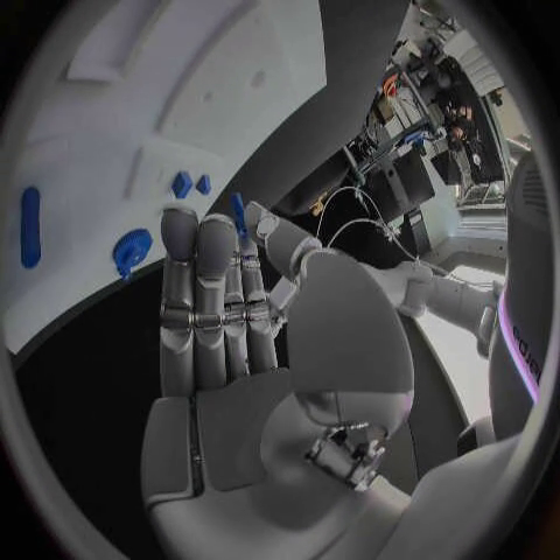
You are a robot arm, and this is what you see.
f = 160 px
(1) Is point (372,184) more distant from the camera than 230 centimetres? Yes or no?
Solution: no
(2) How far from the camera would you say point (263,111) is? (in centimeters)
Solution: 14.5
(3) Looking at this photo, is point (179,126) or point (382,151) farther from where the picture was taken?
Solution: point (382,151)
(4) Am I right that point (149,232) is closer to the camera than point (195,154), or not? Yes or no?
Solution: no
(5) the depth at point (145,212)? (in centimeters)
Solution: 14.5
(6) Can you estimate how far point (195,154) is from point (179,126)? (in centimeters)
Solution: 4.4
